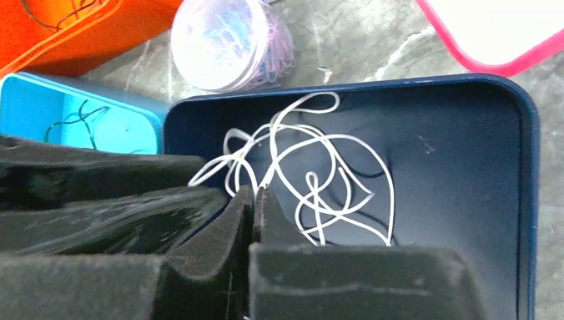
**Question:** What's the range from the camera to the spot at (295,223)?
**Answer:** 9.5 inches

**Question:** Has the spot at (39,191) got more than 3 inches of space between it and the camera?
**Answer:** yes

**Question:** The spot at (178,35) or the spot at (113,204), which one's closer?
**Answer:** the spot at (113,204)

